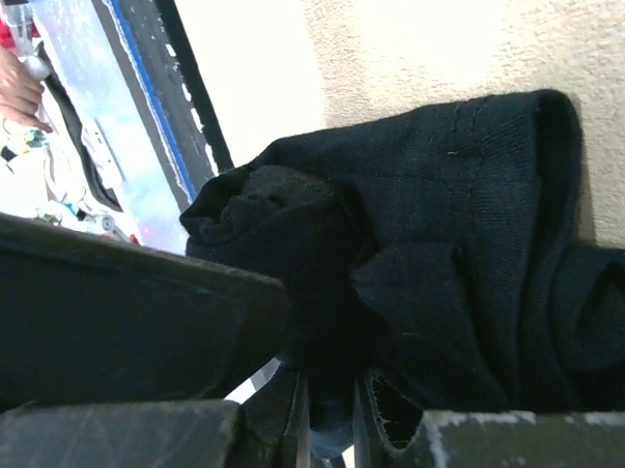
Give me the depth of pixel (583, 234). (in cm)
roughly 7.7 cm
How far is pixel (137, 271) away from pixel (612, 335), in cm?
roughly 7.5 cm
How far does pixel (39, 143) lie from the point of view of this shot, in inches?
roughly 39.1 in
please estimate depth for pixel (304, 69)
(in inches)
roughly 5.3 in
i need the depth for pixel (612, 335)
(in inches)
roughly 2.7 in
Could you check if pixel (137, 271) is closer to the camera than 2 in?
no
